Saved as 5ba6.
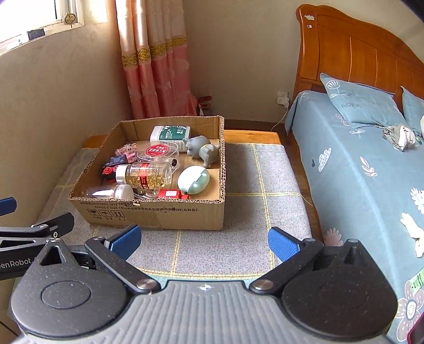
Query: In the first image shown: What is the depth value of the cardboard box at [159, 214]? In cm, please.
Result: 27.9cm
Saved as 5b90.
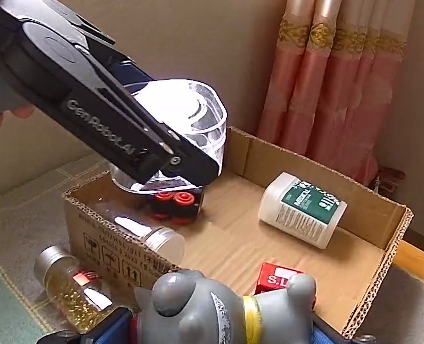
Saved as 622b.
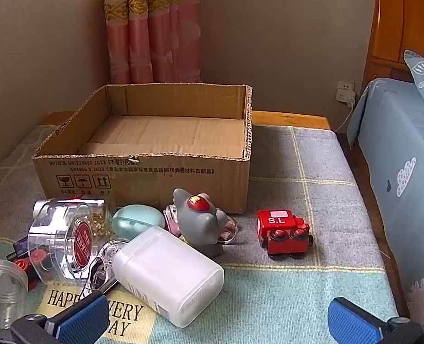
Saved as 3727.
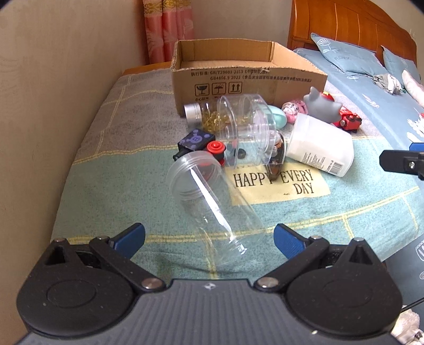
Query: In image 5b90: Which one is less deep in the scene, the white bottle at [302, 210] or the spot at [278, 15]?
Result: The white bottle at [302, 210]
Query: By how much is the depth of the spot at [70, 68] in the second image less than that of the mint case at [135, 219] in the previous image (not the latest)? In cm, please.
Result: 22.9cm
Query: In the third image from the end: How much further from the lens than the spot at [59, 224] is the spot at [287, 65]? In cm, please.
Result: 35.6cm
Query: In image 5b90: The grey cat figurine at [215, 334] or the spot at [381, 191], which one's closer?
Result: The grey cat figurine at [215, 334]
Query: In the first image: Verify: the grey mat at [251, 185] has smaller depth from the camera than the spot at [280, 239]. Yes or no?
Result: No
